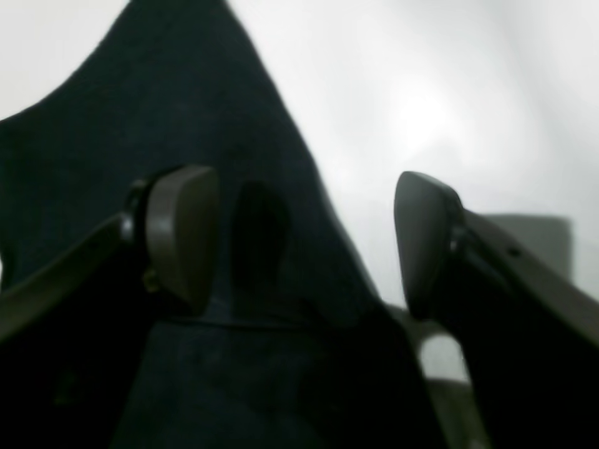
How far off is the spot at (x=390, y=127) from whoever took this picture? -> 11.9 cm
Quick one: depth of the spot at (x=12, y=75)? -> 18.7 cm
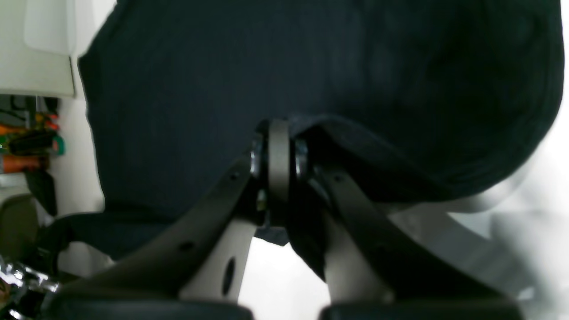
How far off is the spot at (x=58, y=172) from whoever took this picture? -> 74.1 cm
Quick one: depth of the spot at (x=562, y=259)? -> 12.4 cm
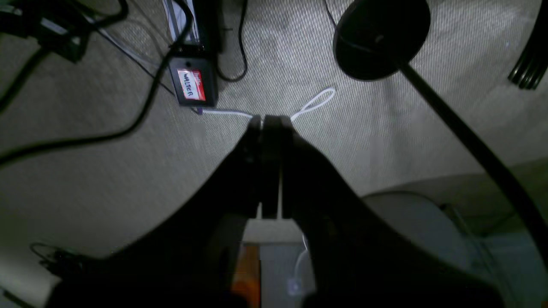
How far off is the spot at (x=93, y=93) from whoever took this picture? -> 62.0 cm
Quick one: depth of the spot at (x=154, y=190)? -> 90.7 cm
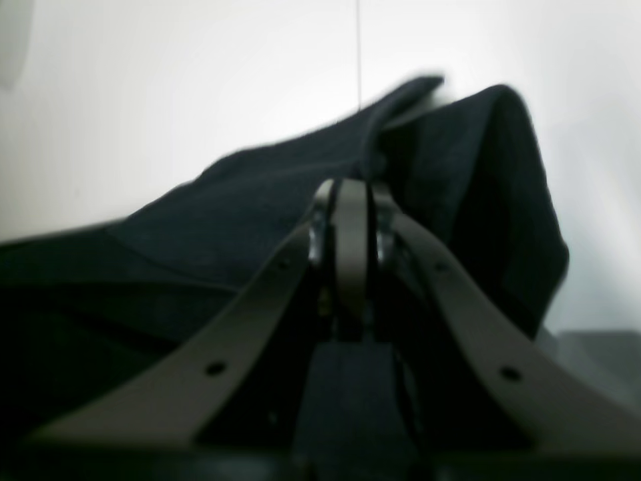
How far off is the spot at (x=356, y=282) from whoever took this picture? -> 9.5 cm
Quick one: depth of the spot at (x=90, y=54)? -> 38.6 cm
